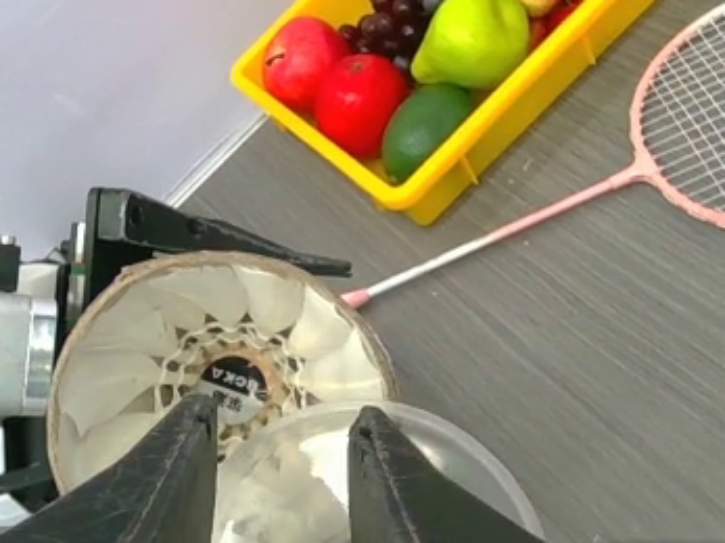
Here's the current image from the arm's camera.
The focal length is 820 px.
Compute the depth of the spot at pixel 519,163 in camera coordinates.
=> Its depth is about 620 mm.
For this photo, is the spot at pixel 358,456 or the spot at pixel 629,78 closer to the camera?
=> That's the spot at pixel 358,456.
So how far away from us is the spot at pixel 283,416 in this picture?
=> It's 170 mm away.
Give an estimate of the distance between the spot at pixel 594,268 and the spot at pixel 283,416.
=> roughly 422 mm
